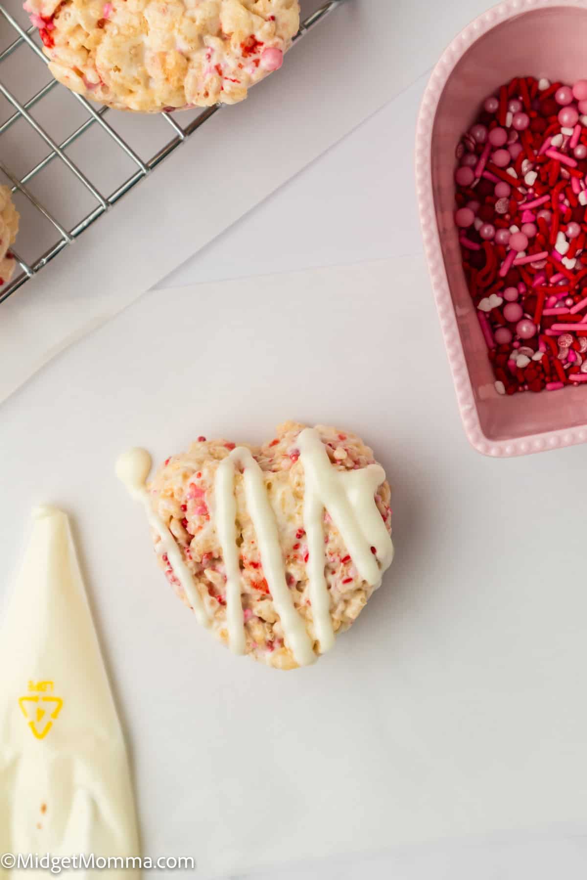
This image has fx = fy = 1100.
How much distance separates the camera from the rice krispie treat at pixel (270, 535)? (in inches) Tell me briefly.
I'd say 12.9 in.

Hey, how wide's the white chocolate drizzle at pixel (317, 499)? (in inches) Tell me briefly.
Around 3.3 in across.

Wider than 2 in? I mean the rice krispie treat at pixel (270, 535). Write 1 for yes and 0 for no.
1

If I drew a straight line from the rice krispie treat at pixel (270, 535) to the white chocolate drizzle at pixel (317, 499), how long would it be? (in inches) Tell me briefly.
Approximately 0.7 in.

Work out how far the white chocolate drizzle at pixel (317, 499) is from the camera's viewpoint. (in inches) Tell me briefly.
I'd say 12.8 in.

